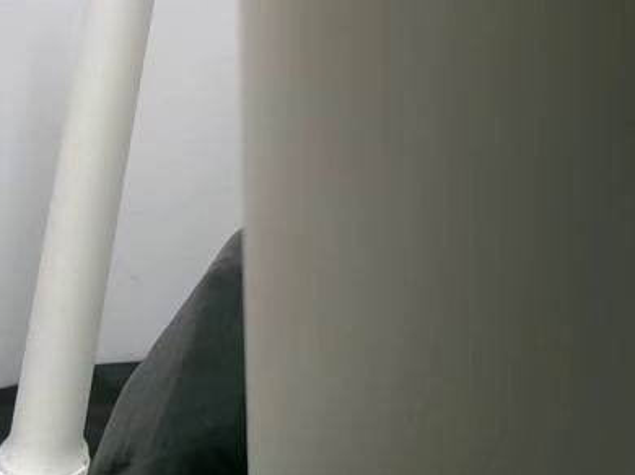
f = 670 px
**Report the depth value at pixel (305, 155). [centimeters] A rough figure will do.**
6cm.

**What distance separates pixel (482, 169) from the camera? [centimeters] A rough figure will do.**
5cm.

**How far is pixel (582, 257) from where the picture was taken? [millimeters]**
51mm.

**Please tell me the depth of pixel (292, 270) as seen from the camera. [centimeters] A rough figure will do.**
6cm.

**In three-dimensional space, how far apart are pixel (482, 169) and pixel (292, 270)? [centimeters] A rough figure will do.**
2cm.

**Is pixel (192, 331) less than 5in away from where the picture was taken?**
Yes.

